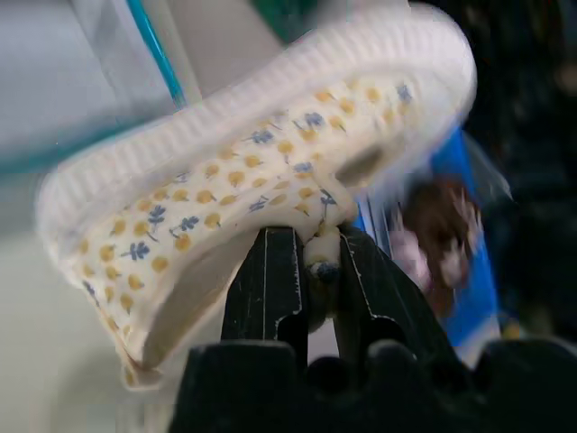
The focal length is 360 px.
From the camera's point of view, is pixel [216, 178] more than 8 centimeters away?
Yes
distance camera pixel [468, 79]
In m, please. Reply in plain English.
Relative to the camera, pixel [468, 79] sits at a depth of 0.128 meters.
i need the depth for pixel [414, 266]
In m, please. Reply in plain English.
Looking through the camera, pixel [414, 266] is about 0.374 meters away.
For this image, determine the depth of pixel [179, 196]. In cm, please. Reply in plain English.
From where the picture was taken, pixel [179, 196] is about 10.9 centimeters away.
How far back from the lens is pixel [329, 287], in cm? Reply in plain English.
Pixel [329, 287] sits 8.2 centimeters from the camera.
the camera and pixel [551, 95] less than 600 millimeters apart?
No
